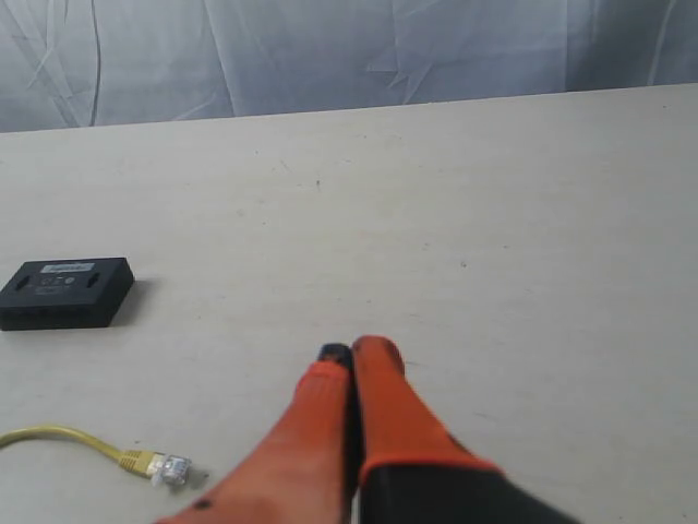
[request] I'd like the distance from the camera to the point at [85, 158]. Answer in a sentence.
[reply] Along the camera's viewing axis, the point at [85, 158] is 61.0 centimetres out.
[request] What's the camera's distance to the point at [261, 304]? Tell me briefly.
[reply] The depth of the point at [261, 304] is 39.2 centimetres.
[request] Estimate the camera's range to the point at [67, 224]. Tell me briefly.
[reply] The scene depth at the point at [67, 224] is 49.9 centimetres.
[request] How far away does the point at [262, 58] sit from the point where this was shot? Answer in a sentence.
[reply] In this image, the depth of the point at [262, 58] is roughly 74.0 centimetres.
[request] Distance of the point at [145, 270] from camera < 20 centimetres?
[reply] no
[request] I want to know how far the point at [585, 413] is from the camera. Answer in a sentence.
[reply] Relative to the camera, the point at [585, 413] sits at a depth of 30.1 centimetres.
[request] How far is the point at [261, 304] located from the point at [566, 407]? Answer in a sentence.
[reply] Between the point at [261, 304] and the point at [566, 407], the distance is 21.1 centimetres.
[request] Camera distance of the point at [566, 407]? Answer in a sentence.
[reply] Relative to the camera, the point at [566, 407] sits at a depth of 30.4 centimetres.
